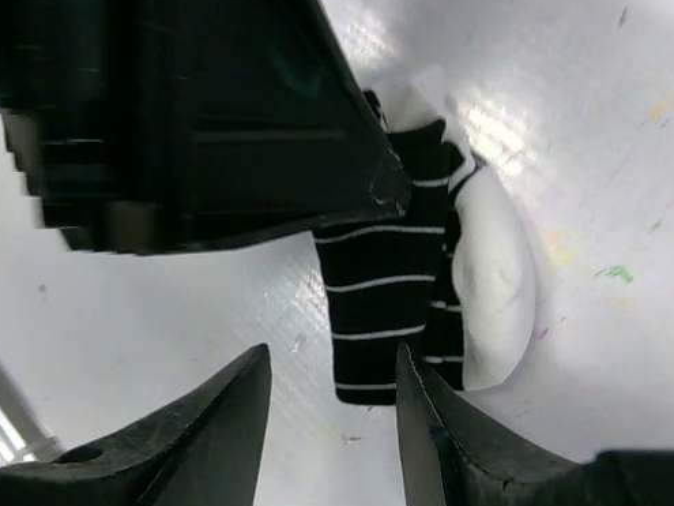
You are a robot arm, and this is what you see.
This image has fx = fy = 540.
### What lateral offset separates the striped cloth at (386,270) from the gripper's fingertips? [inches] Return JSON. Use signs: + is right.
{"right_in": 0.6}

### How far ahead of your fingertips is the striped cloth at (386,270), counting only the way the gripper faces? [inches] Return JSON.
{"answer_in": 1.3}

